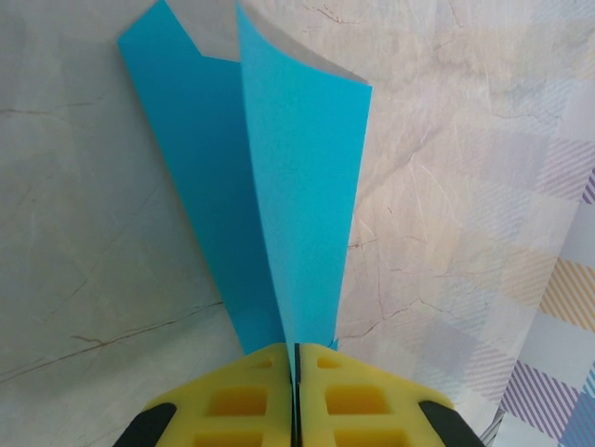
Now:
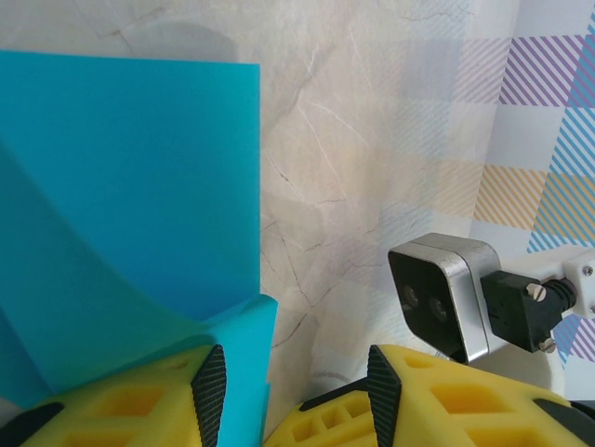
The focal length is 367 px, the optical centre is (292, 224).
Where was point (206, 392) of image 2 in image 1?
on the gripper
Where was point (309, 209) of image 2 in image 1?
[399, 238]
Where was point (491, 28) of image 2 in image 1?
[579, 132]
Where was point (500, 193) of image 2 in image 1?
[573, 290]
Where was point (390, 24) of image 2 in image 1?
[485, 119]
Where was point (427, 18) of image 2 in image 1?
[516, 117]
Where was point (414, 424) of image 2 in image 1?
on the gripper
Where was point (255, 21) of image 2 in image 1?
[397, 107]
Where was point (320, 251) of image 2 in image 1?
[399, 275]
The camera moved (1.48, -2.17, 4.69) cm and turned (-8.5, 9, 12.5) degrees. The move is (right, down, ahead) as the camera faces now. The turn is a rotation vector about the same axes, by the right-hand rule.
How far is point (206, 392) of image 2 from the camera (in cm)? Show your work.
Same point in image 1: it moves with the camera, so can't triangulate
Depth ≈ 7.7 cm
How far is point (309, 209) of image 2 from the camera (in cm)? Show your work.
Same point in image 1: (399, 238)
Lens distortion: small
With the camera's turn undone = (399, 238) rotated by (8.5, -9, -12.5) degrees = (334, 167)
Shift in y = 167 − 209 = -42 px
Pixels from centre = 167 − 224 = -57 px
Depth = (focal length × move down − pixels from centre × move ahead) ÷ shift = (367 × (-2.17) − (-57) × 4.69) ÷ (-42) = (-796.39 − (-267.33)) ÷ (-42) = -529.06 ÷ (-42) = 12.6 cm
